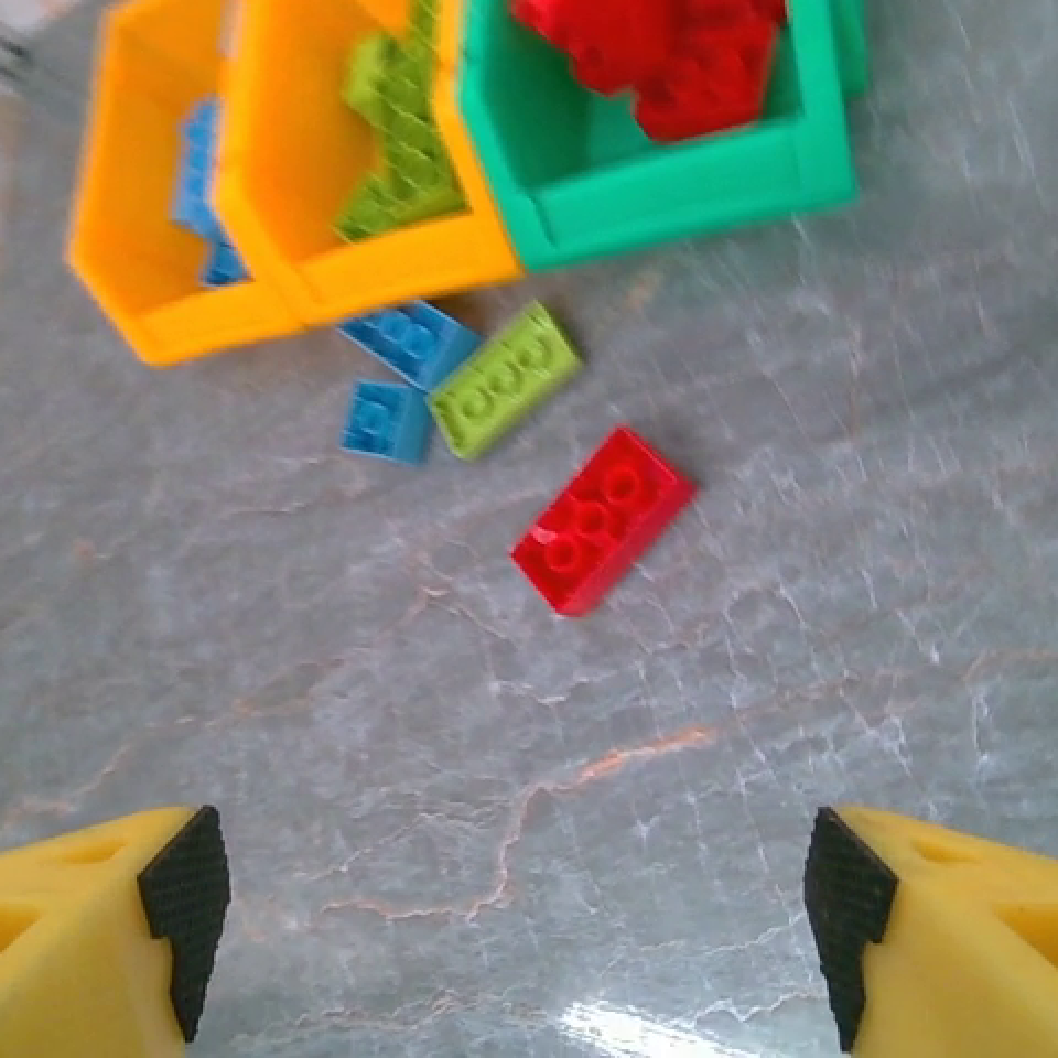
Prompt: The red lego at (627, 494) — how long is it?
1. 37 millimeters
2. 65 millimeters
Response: 2.

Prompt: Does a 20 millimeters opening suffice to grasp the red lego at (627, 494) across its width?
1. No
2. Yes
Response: 1.

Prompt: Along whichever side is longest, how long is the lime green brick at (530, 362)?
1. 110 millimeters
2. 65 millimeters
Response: 2.

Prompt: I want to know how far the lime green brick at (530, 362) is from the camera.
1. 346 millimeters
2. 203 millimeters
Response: 1.

